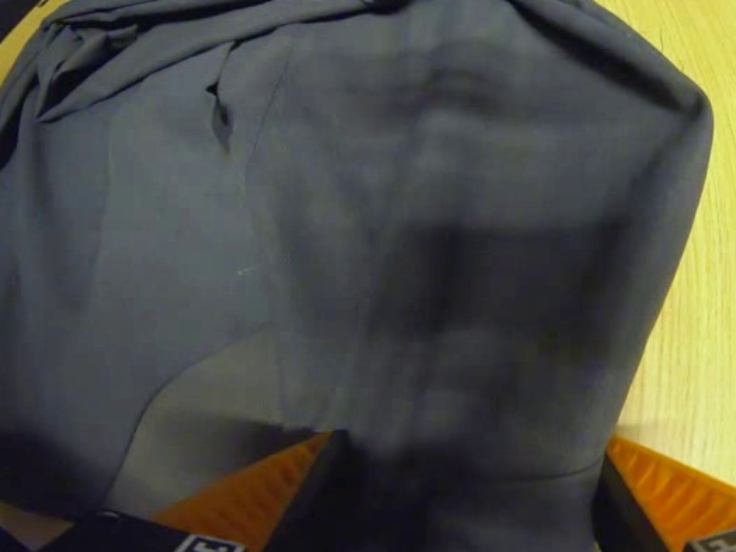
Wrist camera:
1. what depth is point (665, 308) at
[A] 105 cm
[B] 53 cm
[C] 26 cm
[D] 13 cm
[D] 13 cm
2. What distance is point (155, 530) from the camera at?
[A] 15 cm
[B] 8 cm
[B] 8 cm
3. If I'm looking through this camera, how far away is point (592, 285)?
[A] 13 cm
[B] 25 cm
[A] 13 cm
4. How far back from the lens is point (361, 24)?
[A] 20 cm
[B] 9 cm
[A] 20 cm
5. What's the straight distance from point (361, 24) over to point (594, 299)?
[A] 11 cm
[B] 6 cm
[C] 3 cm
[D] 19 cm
[D] 19 cm
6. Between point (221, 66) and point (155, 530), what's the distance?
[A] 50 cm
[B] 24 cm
[B] 24 cm
